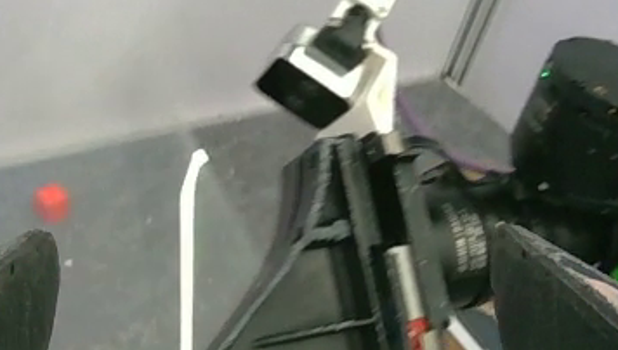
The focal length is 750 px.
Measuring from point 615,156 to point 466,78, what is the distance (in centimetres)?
87.5

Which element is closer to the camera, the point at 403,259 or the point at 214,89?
the point at 403,259

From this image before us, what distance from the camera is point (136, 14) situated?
31.00 inches

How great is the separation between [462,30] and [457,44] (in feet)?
0.079

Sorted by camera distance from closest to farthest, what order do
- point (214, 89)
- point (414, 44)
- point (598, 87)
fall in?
point (598, 87), point (214, 89), point (414, 44)

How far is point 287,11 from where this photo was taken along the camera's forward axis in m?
0.903

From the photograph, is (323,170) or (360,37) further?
(360,37)

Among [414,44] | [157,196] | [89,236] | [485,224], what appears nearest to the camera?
[485,224]

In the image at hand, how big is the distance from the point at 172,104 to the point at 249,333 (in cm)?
63.8

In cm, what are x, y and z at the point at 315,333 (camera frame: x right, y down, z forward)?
(0.2, 6.3, 29.9)

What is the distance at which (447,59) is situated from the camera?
3.762 feet

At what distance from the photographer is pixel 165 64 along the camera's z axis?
0.854m

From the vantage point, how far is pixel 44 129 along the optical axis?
0.816 m

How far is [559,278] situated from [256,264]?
2.166 ft

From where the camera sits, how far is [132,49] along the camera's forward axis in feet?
2.667

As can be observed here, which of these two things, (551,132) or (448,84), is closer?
(551,132)

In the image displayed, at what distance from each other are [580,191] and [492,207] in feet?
0.122

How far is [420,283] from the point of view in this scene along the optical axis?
298mm

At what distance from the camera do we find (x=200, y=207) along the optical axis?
31.72 inches

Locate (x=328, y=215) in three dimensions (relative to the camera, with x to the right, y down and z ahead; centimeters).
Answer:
(0.8, 1.7, 31.1)

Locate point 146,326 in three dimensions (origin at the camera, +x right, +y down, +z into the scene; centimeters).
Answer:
(-14.7, 13.6, 67.5)

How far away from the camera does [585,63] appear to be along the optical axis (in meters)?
0.312

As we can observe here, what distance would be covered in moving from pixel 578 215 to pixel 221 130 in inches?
24.56
